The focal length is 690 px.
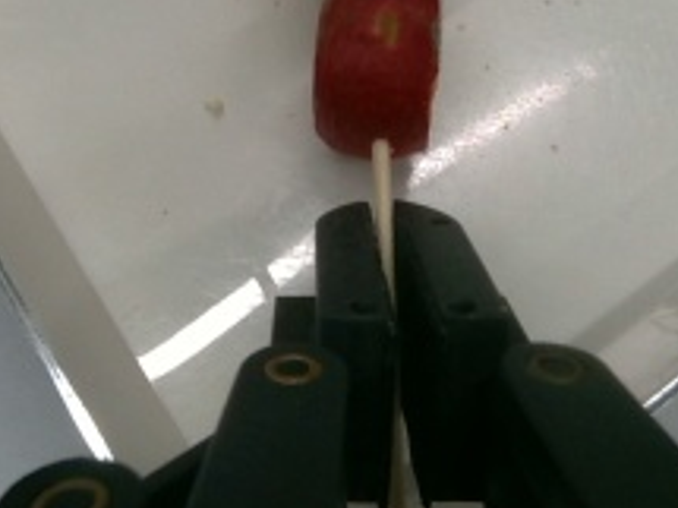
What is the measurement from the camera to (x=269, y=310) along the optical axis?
113 millimetres

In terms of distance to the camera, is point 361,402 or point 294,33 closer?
point 361,402

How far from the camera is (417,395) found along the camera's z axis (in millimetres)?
78

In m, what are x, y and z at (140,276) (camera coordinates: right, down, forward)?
(-0.033, 0.004, 0.114)

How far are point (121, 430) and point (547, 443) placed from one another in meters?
0.064

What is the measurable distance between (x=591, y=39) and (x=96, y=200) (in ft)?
0.319

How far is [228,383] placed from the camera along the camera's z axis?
110mm

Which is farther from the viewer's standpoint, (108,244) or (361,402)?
(108,244)

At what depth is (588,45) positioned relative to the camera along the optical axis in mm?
131

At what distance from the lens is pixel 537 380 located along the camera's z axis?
0.218 feet

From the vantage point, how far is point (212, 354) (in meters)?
0.111

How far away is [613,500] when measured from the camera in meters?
0.052

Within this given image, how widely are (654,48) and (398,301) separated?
0.274 ft

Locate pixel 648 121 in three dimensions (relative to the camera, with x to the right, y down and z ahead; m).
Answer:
(0.057, -0.025, 0.127)

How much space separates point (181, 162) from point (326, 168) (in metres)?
0.026

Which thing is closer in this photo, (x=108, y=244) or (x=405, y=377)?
(x=405, y=377)

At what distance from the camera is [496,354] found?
0.073m

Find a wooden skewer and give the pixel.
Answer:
(383,181)
